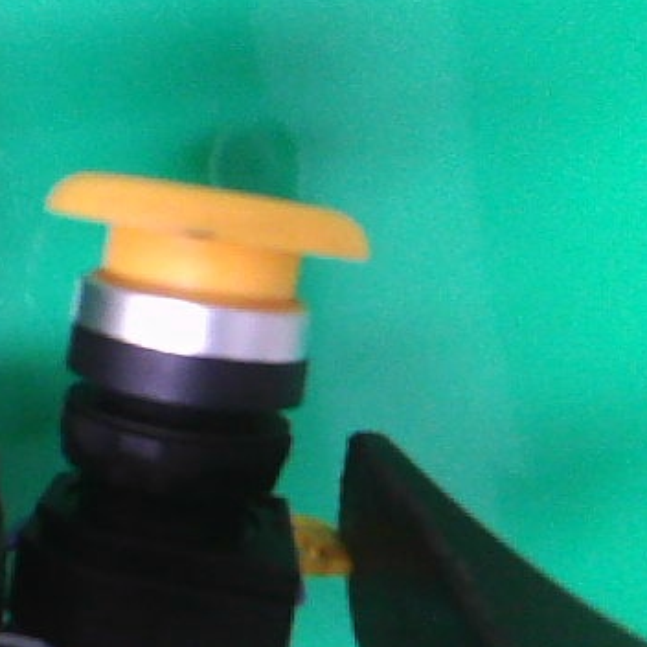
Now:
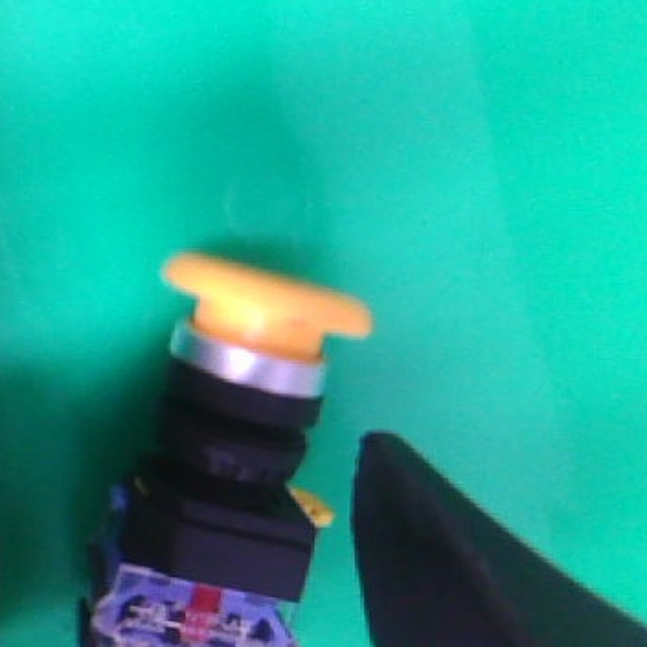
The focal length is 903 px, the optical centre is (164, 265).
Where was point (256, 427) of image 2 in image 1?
moved
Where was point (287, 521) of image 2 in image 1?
moved
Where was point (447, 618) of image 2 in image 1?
on the gripper
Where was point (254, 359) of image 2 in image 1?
moved
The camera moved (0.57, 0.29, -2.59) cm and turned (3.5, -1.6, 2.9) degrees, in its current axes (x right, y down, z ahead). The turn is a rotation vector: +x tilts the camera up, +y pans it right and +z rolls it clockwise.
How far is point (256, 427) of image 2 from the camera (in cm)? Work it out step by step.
Same point in image 1: it moved, so can't triangulate
Depth ≈ 12.5 cm
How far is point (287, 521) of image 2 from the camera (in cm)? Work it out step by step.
Same point in image 1: it moved, so can't triangulate
Depth ≈ 12.0 cm
